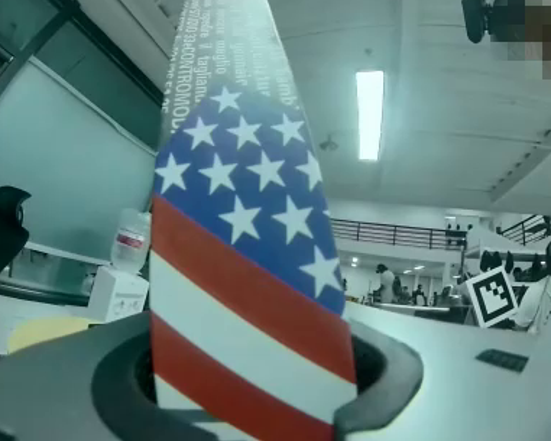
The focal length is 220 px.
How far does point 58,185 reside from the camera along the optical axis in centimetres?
118.5

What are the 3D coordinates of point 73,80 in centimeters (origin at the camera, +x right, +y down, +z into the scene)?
(-161.9, -111.1, 111.6)

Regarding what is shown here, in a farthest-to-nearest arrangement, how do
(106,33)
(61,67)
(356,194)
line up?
(356,194) > (106,33) > (61,67)

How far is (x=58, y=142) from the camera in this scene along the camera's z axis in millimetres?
1114

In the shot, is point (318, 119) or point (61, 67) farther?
point (318, 119)

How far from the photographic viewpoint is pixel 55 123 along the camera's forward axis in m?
1.055

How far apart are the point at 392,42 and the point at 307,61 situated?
725 millimetres

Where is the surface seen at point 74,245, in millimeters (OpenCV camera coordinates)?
(-1627, 247, 1378)

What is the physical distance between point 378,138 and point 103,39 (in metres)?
2.662

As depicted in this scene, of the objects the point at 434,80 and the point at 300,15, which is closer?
the point at 300,15

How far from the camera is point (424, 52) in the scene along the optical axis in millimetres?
1267

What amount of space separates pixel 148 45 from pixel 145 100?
0.631 meters

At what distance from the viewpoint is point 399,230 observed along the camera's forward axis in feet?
29.632

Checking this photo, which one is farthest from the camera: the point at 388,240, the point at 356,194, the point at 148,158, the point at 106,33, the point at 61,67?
the point at 388,240

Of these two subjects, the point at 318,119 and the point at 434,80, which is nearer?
the point at 434,80

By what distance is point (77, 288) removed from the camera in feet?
4.900

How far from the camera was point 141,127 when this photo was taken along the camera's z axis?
186.8 centimetres

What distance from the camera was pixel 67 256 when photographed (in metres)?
1.315

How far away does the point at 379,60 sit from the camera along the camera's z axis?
1462 millimetres

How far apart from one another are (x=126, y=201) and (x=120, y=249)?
701 mm

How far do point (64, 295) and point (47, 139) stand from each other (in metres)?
1.275

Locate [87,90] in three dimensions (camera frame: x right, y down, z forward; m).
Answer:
(-1.571, -1.078, 1.260)

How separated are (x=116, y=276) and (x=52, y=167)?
0.974 meters
